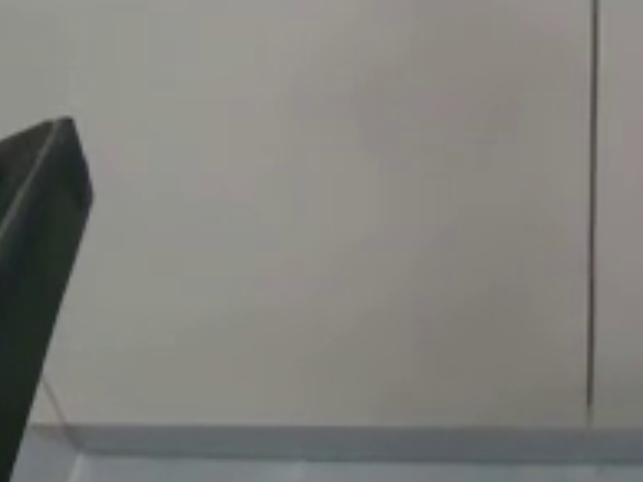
Which is more close to camera, the closed cabinet doors at (344, 87) or point (394, 387)? Return JSON.
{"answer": "closed cabinet doors at (344, 87)"}
Estimate the camera's range to point (641, 90). [inches] Return JSON.
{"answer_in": 22.9}
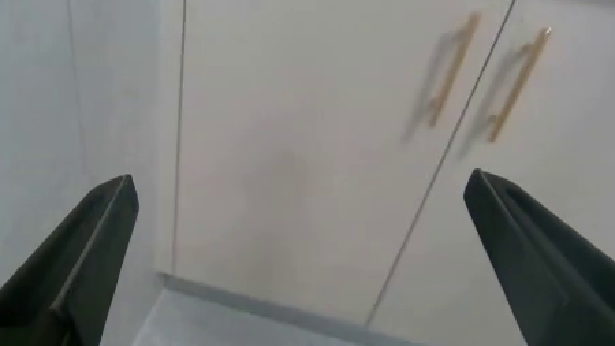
Which is more close to camera, the double cabinet doors at (381, 162) or point (350, 343)? Return JSON.
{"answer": "double cabinet doors at (381, 162)"}
Estimate the camera's range to point (34, 219). [inches] Return JSON.
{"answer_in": 16.7}
